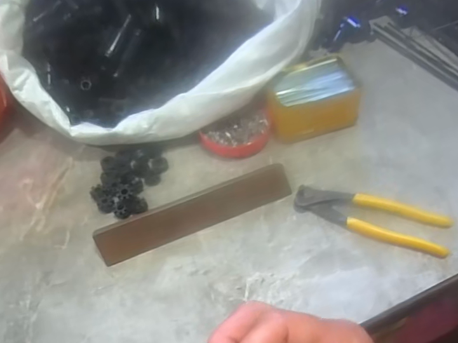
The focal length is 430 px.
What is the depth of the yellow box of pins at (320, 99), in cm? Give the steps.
Edges: (268, 114), (360, 88)
Physical size ~ 12.4 cm
Size in the image = sqrt((360 - 268)**2 + (114 - 88)**2) = 96 px
Depth = focal length * physical size / size in the image = 430 * 12.4 / 96 = 55.5 cm
